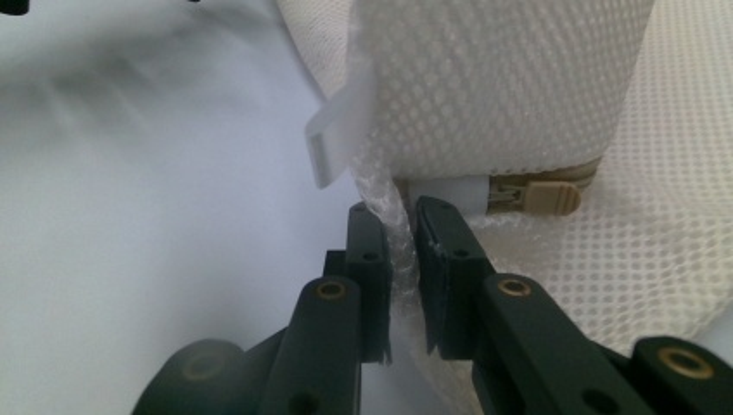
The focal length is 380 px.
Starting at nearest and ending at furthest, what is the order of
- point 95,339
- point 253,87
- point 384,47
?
point 384,47
point 95,339
point 253,87

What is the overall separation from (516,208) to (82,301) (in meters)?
0.18

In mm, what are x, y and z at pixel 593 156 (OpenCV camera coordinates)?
(73, -16, 119)

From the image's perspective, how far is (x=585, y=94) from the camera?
0.354 feet

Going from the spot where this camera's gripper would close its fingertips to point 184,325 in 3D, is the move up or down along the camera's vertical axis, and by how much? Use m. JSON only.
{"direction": "down", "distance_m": 0.039}

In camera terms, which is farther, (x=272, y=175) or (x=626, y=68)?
(x=272, y=175)

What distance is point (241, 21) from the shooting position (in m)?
0.27

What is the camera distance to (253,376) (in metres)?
0.06

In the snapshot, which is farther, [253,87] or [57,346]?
[253,87]

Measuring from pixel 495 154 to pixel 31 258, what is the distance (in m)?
0.21

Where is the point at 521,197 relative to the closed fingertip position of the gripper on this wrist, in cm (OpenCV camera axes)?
(4.4, -1.0, 1.4)

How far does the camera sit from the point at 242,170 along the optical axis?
7.28 inches

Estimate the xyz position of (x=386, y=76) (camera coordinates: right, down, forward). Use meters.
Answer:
(0.005, -0.031, 0.091)

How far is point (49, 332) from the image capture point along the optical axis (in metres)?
0.15

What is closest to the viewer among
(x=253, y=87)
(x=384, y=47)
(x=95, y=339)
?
(x=384, y=47)

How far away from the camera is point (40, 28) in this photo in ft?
1.02

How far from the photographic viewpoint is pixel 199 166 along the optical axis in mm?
191

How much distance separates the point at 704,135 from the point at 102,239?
272 mm

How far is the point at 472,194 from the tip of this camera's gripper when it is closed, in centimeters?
3.2

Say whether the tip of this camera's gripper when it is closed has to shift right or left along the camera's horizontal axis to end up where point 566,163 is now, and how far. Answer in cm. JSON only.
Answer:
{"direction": "right", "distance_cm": 5.3}

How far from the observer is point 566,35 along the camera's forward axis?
90mm

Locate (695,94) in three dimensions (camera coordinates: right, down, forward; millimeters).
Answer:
(156, -53, 177)

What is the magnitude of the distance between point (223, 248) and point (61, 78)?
0.21 m

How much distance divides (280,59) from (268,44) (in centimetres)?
2.3

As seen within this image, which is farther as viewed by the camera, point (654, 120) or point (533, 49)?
point (654, 120)

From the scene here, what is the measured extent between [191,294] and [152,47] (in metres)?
0.21

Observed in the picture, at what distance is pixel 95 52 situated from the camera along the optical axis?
275mm
